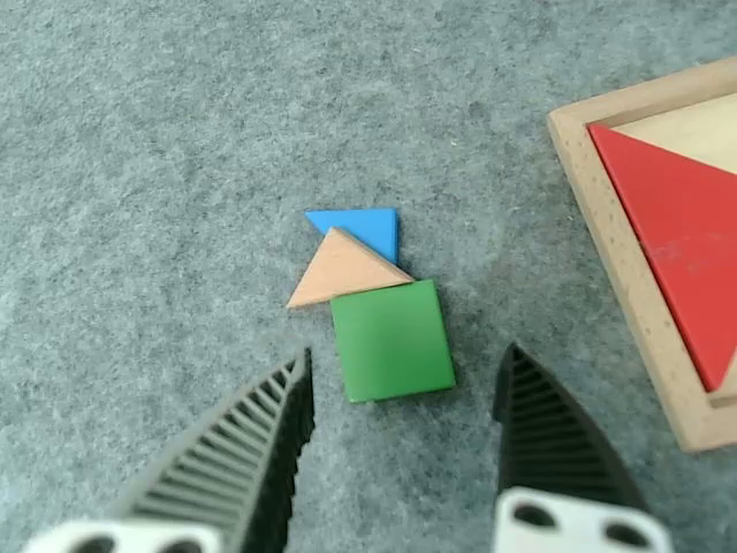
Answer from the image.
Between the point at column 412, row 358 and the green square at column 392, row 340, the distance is 0.8cm.
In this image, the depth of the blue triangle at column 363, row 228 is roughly 17.0cm.
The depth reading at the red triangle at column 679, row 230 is 15.3cm.
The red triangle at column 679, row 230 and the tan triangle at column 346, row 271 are 9.9cm apart.
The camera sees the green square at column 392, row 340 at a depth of 15.2cm.
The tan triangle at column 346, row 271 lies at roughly 15.9cm from the camera.
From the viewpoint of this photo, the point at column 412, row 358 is 15.0cm away.
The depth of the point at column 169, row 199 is 19.9cm.
